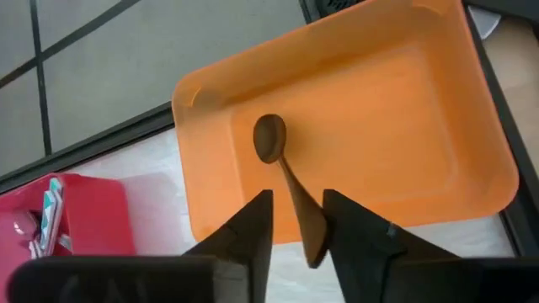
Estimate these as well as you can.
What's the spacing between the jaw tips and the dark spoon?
Something like 113 millimetres.
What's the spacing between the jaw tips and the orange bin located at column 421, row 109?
Something like 140 millimetres.
